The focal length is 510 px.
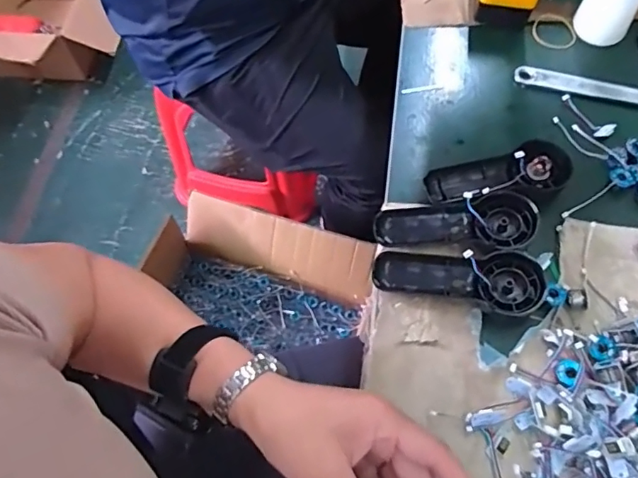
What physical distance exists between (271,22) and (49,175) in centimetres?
93.4

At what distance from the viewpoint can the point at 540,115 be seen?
0.589 m

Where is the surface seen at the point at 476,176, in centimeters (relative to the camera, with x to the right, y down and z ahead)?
(16.1, -6.4, 51.6)

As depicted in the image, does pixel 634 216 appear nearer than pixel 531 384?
No

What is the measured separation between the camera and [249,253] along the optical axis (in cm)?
103.7

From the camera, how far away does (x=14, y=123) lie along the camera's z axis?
1586mm

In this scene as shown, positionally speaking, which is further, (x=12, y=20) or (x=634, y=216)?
(x=12, y=20)

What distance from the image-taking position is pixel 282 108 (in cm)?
79.8

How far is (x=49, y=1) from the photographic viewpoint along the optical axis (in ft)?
5.848

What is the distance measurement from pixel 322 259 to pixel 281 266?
9.1 centimetres

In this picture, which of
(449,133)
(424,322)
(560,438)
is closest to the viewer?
(560,438)

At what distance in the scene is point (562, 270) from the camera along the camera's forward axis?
0.481m

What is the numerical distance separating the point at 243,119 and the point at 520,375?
0.615 m

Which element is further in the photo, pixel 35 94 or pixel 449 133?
pixel 35 94

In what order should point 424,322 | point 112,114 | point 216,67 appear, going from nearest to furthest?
point 424,322 < point 216,67 < point 112,114

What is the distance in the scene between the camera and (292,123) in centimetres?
82.6

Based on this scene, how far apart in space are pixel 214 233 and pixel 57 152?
727 millimetres

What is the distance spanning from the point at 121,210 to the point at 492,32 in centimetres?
104.9

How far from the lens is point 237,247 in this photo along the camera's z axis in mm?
1040

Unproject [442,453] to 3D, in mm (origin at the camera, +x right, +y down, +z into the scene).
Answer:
(76, 133, 312)

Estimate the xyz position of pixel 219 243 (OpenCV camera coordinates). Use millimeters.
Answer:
(-202, 9, 1050)

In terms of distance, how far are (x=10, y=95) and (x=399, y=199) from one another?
159.5cm

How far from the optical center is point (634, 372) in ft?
1.357
